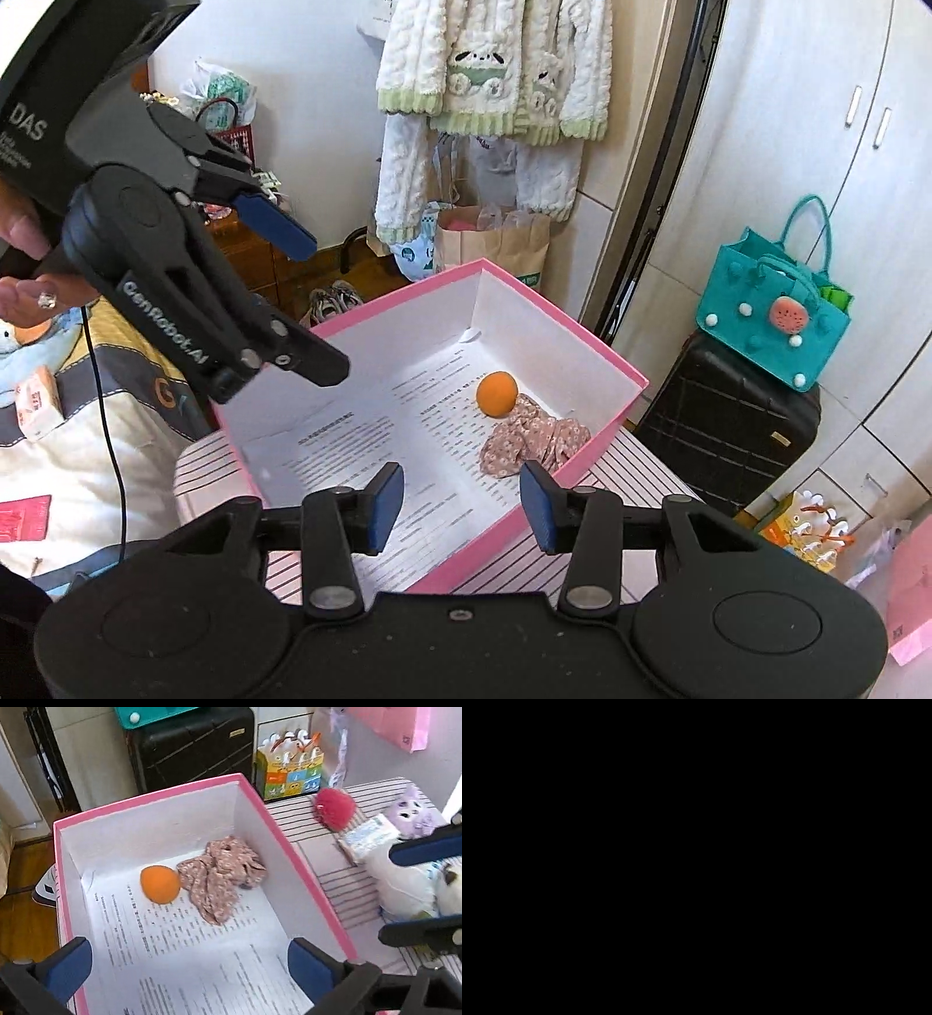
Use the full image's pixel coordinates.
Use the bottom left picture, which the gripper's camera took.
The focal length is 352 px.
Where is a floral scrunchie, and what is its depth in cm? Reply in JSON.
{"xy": [222, 871], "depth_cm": 35.0}
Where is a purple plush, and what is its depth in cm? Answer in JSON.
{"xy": [412, 815], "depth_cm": 41.8}
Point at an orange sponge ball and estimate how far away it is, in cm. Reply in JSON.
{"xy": [160, 884], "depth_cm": 37.7}
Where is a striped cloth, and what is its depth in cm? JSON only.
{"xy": [297, 824], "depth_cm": 46.4}
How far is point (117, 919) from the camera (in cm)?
38.6
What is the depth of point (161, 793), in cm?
35.1
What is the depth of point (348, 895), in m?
0.392
